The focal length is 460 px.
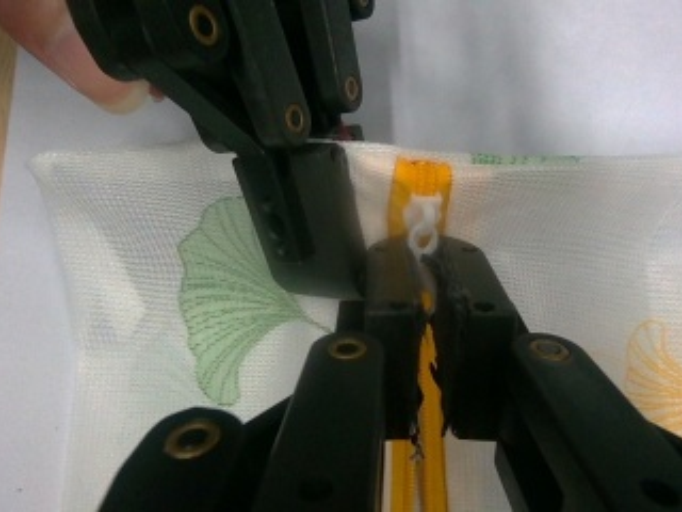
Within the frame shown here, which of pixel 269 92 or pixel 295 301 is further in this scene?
pixel 295 301

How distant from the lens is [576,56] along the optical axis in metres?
0.161

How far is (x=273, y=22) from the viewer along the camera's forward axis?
86mm

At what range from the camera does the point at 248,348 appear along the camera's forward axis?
0.129 meters

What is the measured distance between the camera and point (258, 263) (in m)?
0.129

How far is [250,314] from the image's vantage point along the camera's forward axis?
130mm

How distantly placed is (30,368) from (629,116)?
20.7 centimetres

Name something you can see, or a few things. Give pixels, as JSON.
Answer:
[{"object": "orange zipper", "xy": [414, 176]}]

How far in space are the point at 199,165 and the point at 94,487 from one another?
0.095 metres

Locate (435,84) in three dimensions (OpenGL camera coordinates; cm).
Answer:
(3.3, 5.9, -15.7)

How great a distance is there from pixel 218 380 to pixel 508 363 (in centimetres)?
9.2

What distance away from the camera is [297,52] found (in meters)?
0.101

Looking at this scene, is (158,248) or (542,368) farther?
(158,248)

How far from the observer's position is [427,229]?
0.323 feet

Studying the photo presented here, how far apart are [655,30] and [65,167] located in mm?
210

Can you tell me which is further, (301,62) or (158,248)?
(158,248)

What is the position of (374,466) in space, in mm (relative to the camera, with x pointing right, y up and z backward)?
(4, -23, -50)

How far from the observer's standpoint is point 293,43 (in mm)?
101
